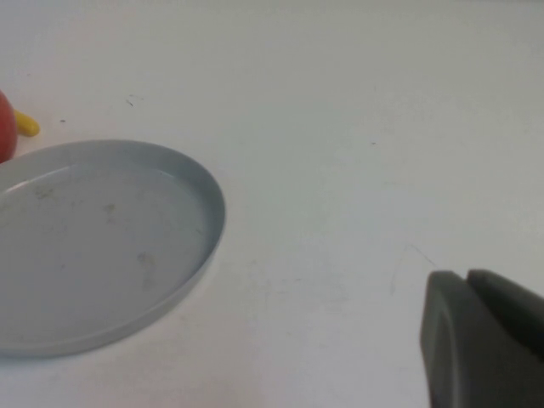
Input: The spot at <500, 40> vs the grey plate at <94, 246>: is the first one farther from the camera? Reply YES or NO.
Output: YES
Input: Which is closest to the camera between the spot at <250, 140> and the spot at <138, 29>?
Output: spot at <250, 140>
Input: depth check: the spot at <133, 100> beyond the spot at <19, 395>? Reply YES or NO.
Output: YES
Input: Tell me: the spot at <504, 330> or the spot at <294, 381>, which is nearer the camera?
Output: spot at <504, 330>
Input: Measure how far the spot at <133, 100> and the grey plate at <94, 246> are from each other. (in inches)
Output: 8.0
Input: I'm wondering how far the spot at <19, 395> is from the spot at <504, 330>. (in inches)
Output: 9.6
